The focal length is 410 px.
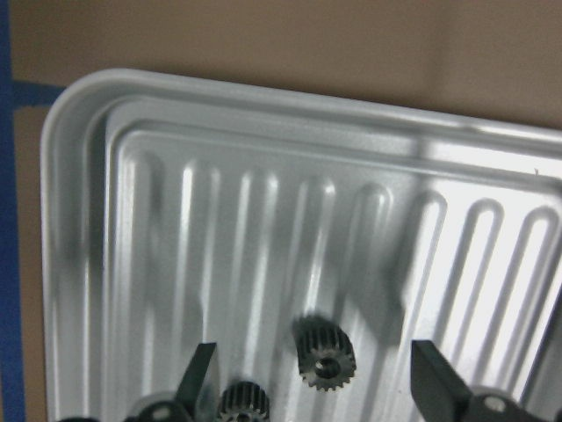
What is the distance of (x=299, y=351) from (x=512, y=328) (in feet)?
0.264

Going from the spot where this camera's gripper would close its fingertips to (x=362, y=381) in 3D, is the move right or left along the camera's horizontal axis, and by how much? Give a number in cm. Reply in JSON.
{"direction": "right", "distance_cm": 1.9}

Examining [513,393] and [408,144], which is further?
[513,393]

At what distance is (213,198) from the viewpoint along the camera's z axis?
0.463 ft

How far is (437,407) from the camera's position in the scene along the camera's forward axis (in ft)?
0.411

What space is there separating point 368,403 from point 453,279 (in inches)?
2.41

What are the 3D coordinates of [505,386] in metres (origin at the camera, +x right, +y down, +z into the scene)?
(0.086, 0.070, 0.159)

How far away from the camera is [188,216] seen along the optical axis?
143 mm

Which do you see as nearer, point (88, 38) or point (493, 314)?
point (88, 38)

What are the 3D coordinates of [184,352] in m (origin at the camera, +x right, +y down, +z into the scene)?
(-0.040, 0.056, 0.158)

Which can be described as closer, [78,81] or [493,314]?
[78,81]

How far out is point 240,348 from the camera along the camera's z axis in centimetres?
15.7

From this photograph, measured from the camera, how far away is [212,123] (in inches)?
5.26

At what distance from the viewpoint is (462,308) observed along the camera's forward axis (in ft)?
0.493

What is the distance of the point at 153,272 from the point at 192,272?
0.015m

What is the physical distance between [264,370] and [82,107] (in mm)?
115

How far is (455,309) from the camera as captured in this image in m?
0.151

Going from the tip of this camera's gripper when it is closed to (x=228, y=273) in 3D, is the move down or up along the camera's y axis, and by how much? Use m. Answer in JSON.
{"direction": "up", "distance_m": 0.036}

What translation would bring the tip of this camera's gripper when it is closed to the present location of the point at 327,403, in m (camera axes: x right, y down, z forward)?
(0.006, 0.019, 0.004)

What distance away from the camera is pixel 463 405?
11.2 cm

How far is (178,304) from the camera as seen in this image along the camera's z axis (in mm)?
153

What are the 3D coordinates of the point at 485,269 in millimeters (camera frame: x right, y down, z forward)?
(72, 22, 146)

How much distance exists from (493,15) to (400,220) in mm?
71

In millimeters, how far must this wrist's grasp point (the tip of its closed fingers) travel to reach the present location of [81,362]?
92

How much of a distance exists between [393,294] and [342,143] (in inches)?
2.33
